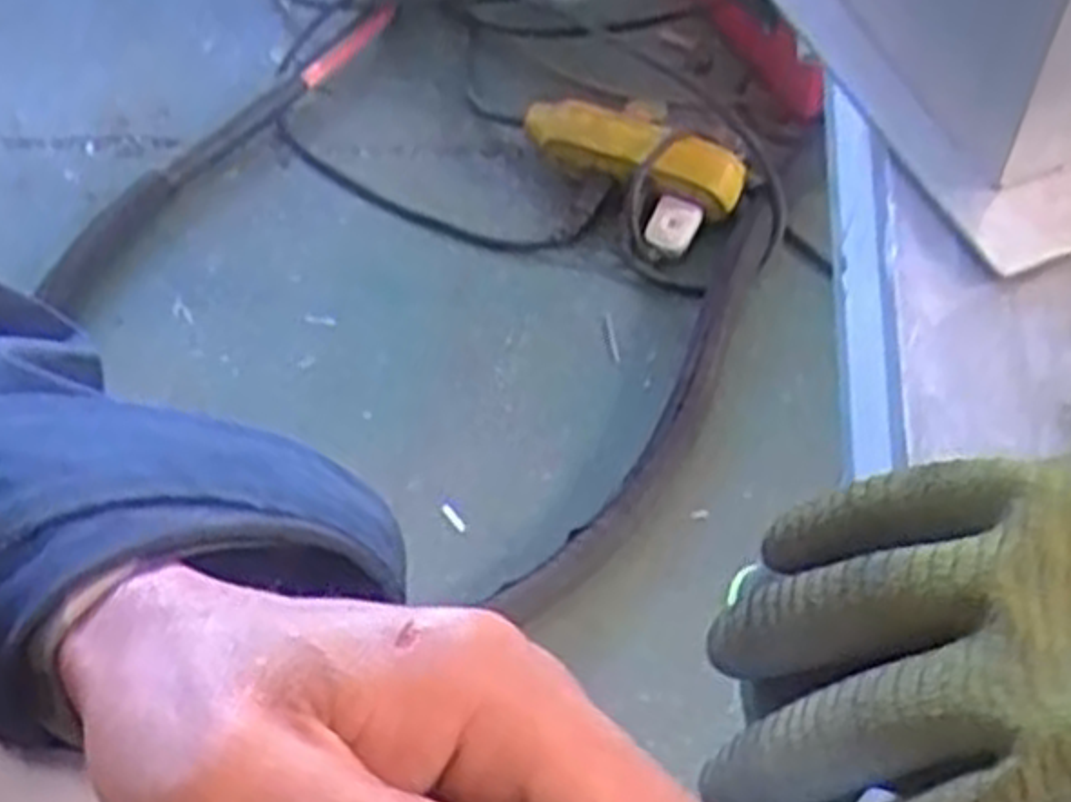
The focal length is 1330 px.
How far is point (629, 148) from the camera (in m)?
0.94
